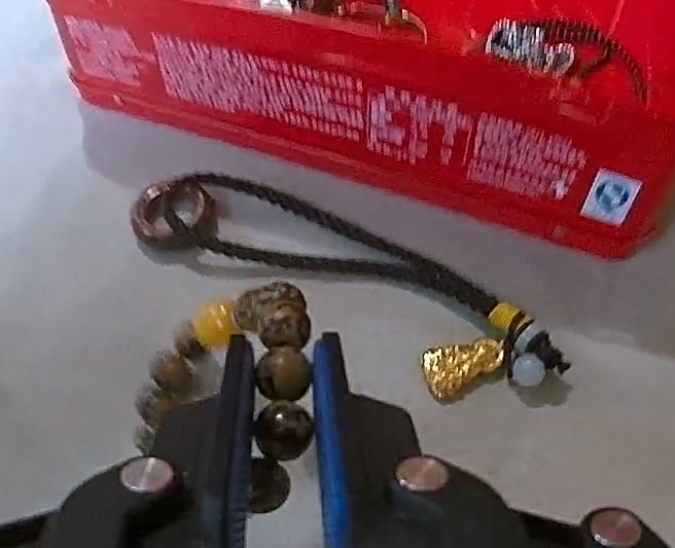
1. Pixel x=598, y=520 or pixel x=307, y=374, farther from camera?
pixel x=307, y=374
2. Find the open red tin and give the pixel.
x=537, y=167
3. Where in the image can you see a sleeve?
not found
4. Give the pixel coordinates of a gold nugget charm.
x=460, y=372
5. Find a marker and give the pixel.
not in the image
